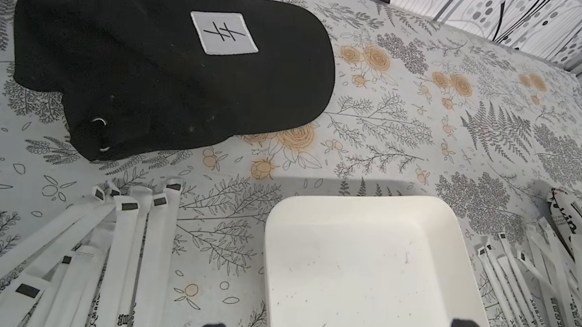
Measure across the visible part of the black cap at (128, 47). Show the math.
True size ≈ 26.2 cm
Endpoints: (14, 65), (318, 19)
Size in pixels = √((318 - 14)² + (65 - 19)²) = 307 px
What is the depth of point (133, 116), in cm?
23.3
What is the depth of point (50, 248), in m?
0.206
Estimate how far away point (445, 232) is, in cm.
30.8
